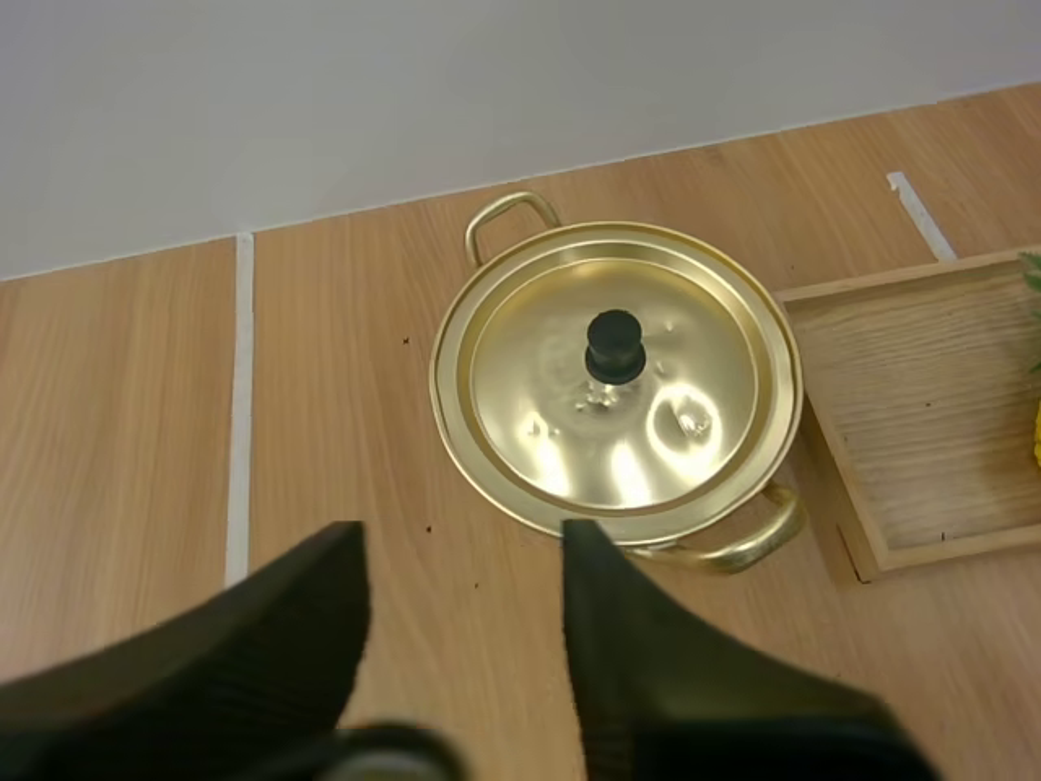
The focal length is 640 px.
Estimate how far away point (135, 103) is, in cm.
34.7
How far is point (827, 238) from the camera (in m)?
0.407
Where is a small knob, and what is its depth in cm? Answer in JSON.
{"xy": [614, 345], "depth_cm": 26.7}
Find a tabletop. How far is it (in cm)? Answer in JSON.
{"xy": [132, 409], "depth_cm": 38.7}
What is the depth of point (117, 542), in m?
0.348
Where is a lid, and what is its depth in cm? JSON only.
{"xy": [651, 430], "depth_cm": 27.6}
